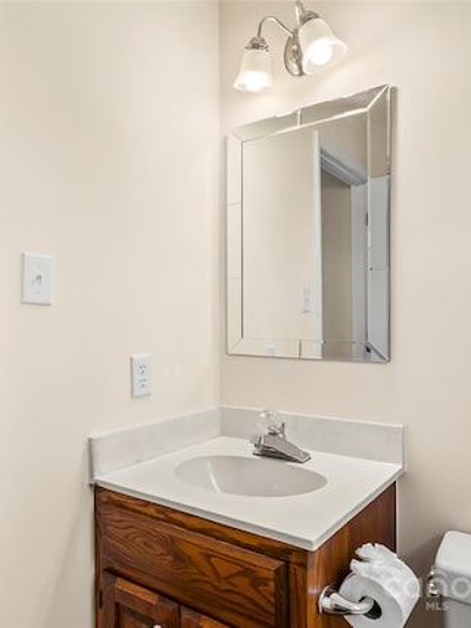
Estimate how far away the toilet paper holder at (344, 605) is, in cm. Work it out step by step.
Edges: (317, 597), (380, 614)
Actual span ~ 11.7 cm
Span in the image = sqrt((380 - 317)**2 + (614 - 597)**2) = 65 px
Focal length ~ 500 px
Distance = focal length * actual span / span in the image = 500 * 11.7 / 65 = 90.0 cm
